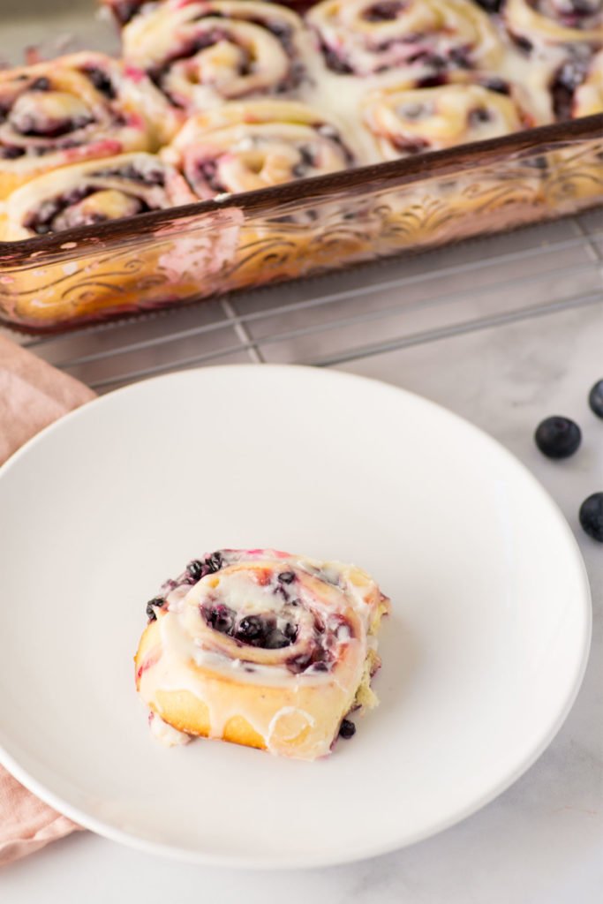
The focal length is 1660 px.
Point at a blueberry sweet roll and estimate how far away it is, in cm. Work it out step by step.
Location: (261, 651)
Endpoints: (137, 669), (375, 635)
Apparent span = sqrt((375 - 137)^2 + (669 - 635)^2) = 240 px
Real span: about 7.6 cm
Distance from the camera = focal length * real span / apparent span = 1660 * 7.6 / 240 = 52.6 cm
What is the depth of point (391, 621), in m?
0.560
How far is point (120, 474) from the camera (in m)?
0.604
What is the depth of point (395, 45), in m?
0.747
